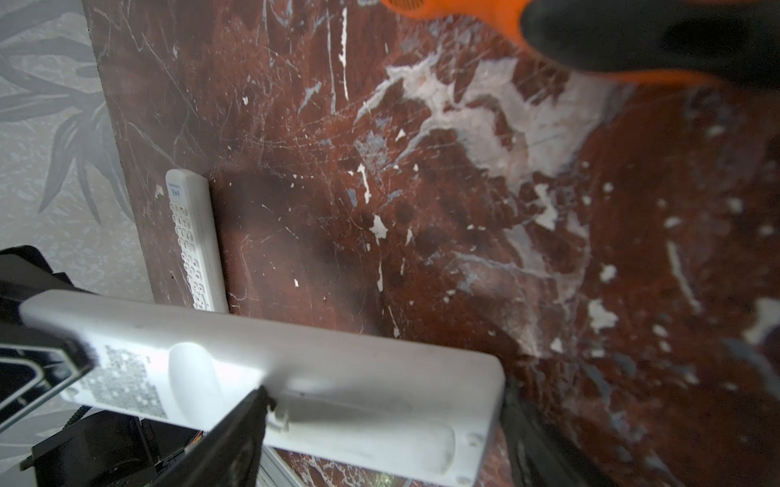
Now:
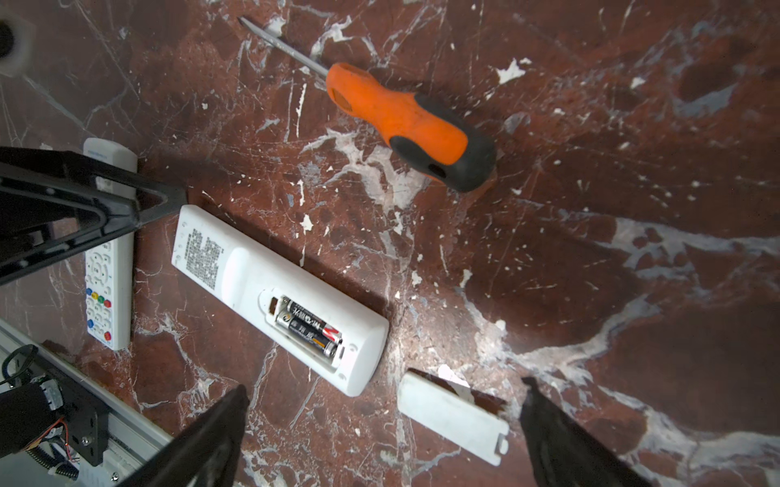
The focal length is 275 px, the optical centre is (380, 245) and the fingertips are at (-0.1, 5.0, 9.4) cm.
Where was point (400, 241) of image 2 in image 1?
[554, 243]
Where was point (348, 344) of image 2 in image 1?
[465, 436]
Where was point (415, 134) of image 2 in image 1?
out of view
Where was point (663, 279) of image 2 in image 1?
out of view
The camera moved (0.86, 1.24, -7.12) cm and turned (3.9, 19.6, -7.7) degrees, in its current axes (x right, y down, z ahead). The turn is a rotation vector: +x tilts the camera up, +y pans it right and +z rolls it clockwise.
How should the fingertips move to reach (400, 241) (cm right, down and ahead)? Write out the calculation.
Match in image 1: (554, 243)
Lens distortion: small
Without the rotation = (554, 243) rotated by (-3.9, -19.6, 7.7) degrees = (440, 275)
Shift in x = 440 - 400 = 40 px
Pixels from centre = 440 - 380 = 60 px
Depth = (focal length * move right - pixels from centre * move ahead) / shift = (275 * 0.86 - 60 * (-7.12)) / 40 = (236.5 - (-427.2)) / 40 = 663.7 / 40 = 16.6 cm
Right of the camera = (x - centre x) * depth / focal length = (400 - 380) * 16.6 / 275 = 1.2 cm
Down from the camera = (y - centre y) * depth / focal length = (241 - 245) * 16.6 / 275 = -0.2 cm
From the fingertips = (right, down, depth) - fingertips = (1.2, -0.2, 16.6) - (-0.1, 5.0, 9.4) = (1.3, -5.2, 7.2) cm
Between the fingers? no
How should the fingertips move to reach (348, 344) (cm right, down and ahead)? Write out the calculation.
Match in image 1: (465, 436)
Lens distortion: small
Without the rotation = (465, 436) rotated by (-3.9, -19.6, 7.7) degrees = (343, 462)
Shift in y = 462 - 344 = 118 px
Pixels from centre = 462 - 245 = 217 px
Depth = (focal length * move down - pixels from centre * move ahead) / shift = (275 * 1.24 - 217 * (-7.12)) / 118 = (341 - (-1545.04)) / 118 = 1886.04 / 118 = 16.0 cm
Right of the camera ~ -1.8 cm
Down from the camera ~ 5.4 cm
From the fingertips = (right, down, depth) - fingertips = (-1.8, 5.4, 16.0) - (-0.1, 5.0, 9.4) = (-1.7, 0.4, 6.6) cm
Between the fingers? no
